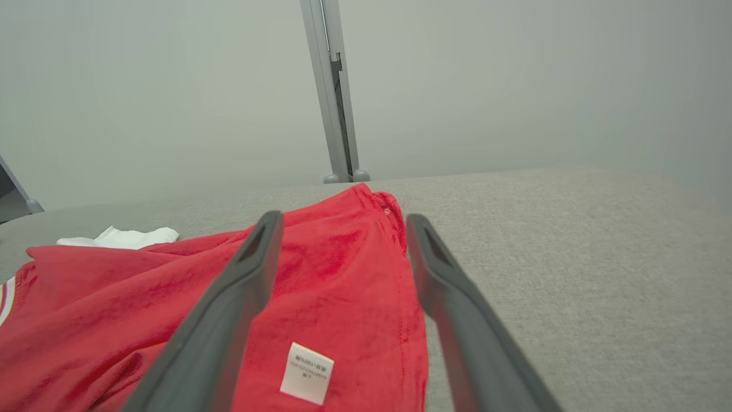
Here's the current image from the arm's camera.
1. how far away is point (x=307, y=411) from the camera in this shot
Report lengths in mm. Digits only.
164
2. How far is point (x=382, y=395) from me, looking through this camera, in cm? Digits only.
16.9
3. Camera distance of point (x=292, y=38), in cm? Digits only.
58.2
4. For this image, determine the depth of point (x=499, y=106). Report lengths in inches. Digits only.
24.6
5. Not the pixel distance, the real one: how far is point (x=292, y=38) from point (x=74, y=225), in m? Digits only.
0.477
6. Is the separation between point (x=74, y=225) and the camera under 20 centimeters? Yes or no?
No
